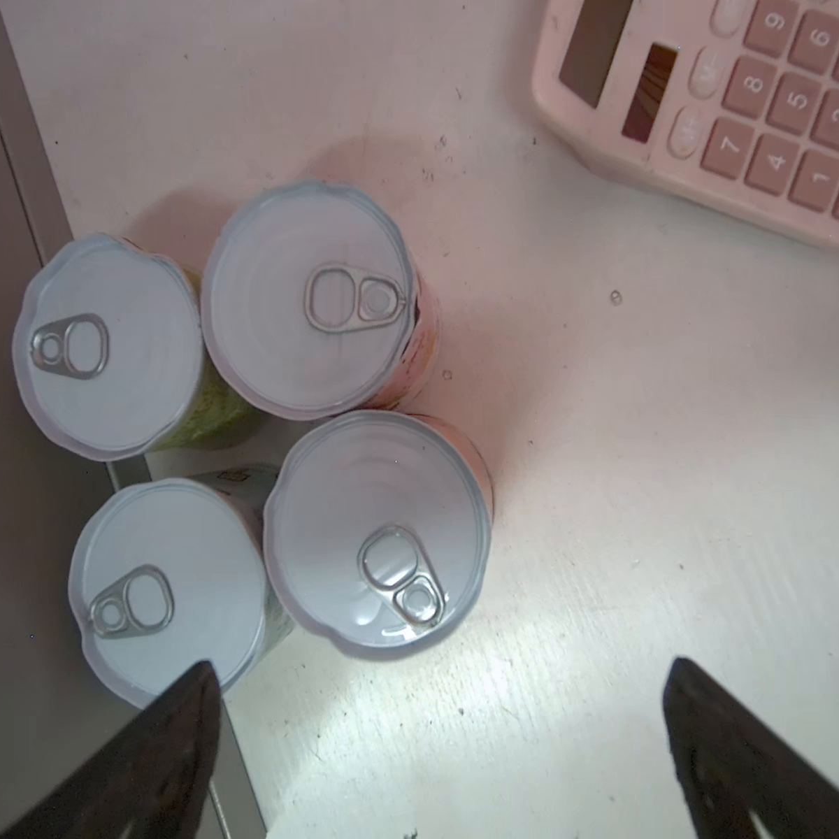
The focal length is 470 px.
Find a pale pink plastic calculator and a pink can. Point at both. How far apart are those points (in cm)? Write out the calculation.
Pale pink plastic calculator: pixel (752, 106), depth ≈ 17.2 cm
Pink can: pixel (319, 310), depth ≈ 15.7 cm
Gap in the image plane ≈ 17.1 cm
Depth gap = 17.2 − 15.7 = 1.5 cm
Distance = √(gap in the image plane² + depth gap²) = √(17.1² + 1.5²) = 17.2 cm
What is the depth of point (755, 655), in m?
0.19
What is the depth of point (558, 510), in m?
0.20
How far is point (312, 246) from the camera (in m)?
0.16
